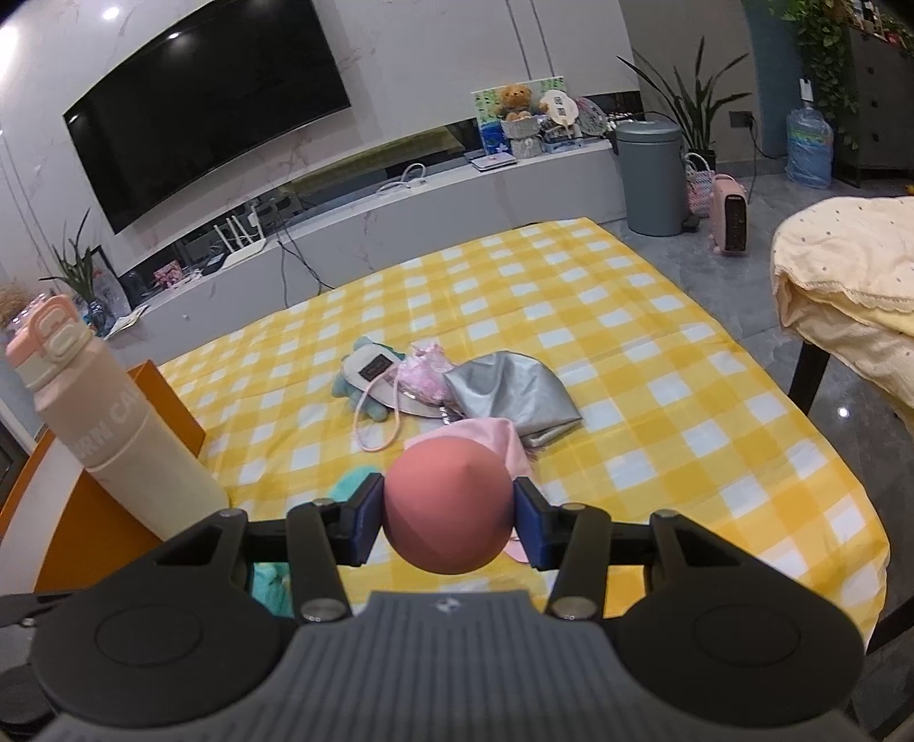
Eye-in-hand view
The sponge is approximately 0.04 metres in width.
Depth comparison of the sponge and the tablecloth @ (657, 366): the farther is the tablecloth.
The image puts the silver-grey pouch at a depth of 0.30 metres.
